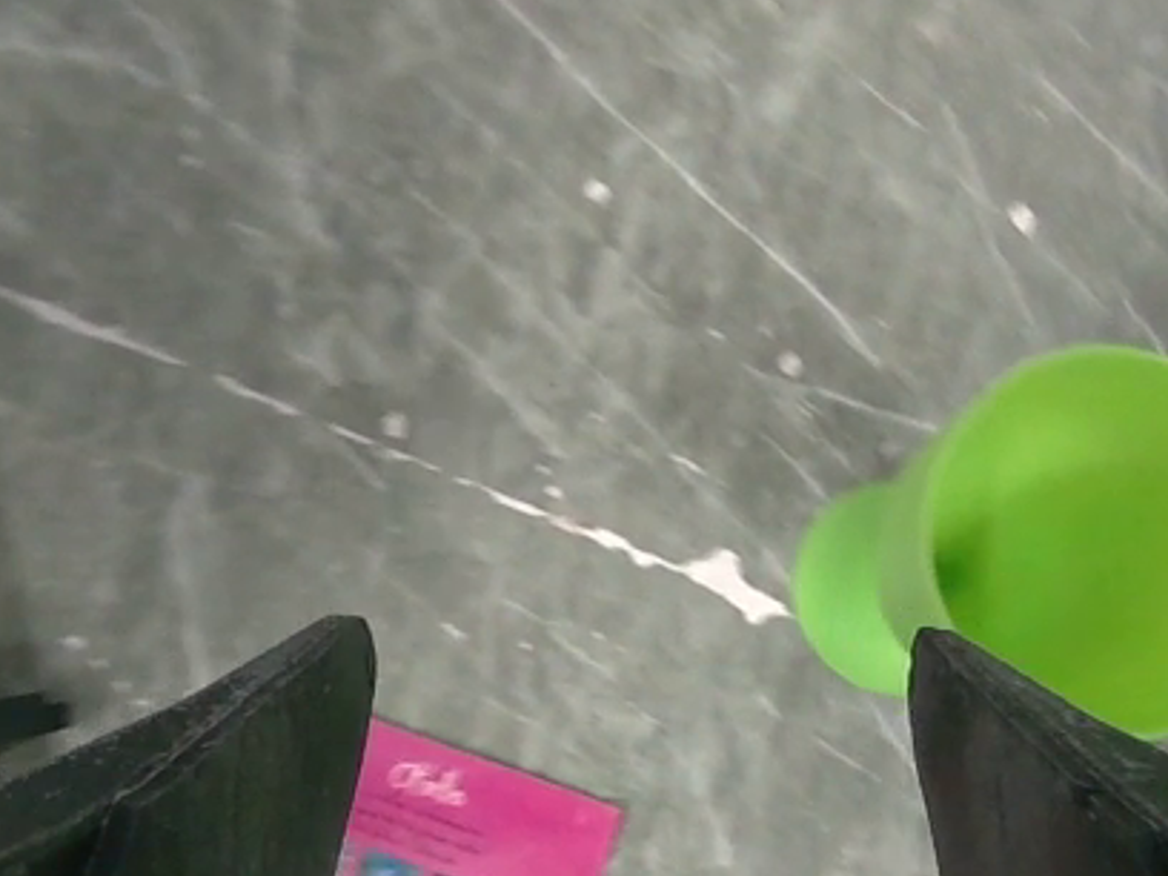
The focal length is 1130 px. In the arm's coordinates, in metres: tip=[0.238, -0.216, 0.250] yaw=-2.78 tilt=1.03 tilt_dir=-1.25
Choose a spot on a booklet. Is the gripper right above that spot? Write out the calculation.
Booklet: at (470, 860)
Spot straight below the gripper: (614, 674)
Gap right in the picture: about -0.047 m
Gap up in the picture: about -0.061 m
Picture right, in the arm's axes = (cos(yaw), sin(yaw)) = (cos(-2.78), sin(-2.78)) = (-0.935, -0.354)
Picture up, in the arm's axes = (-sin(yaw), cos(yaw)) = (0.354, -0.935)
Move = gap right * picture right + gap up * picture up = -0.047 * (-0.935, -0.354) + (-0.061) * (0.354, -0.935) = (0.022, 0.074) m
Goal = tip + move = (0.238, -0.216) + (0.022, 0.074) = (0.260, -0.142) m
Length of the move = sqrt(0.022^2 + 0.074^2) = 0.077 m
Lined up (within 0.02 m)? 0.077 >= 0.02, so no
